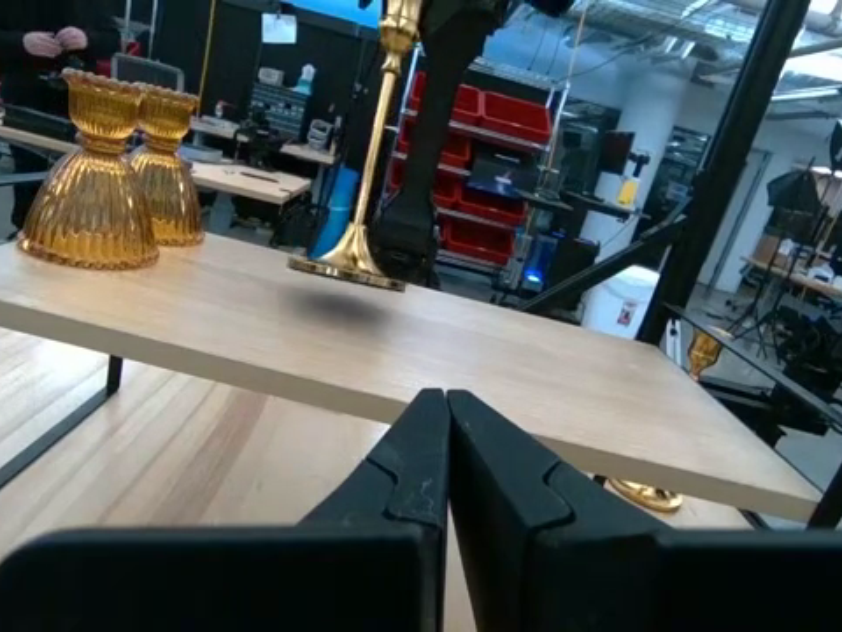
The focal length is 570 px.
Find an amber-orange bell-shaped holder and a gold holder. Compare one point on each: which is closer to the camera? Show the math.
Amber-orange bell-shaped holder: at (88, 230), depth: about 28.5 cm
Gold holder: at (346, 264), depth: about 34.0 cm
Comparison: 28.5 < 34.0
Closer: amber-orange bell-shaped holder
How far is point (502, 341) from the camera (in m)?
0.34
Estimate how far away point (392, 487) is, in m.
0.07
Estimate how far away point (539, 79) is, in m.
3.88
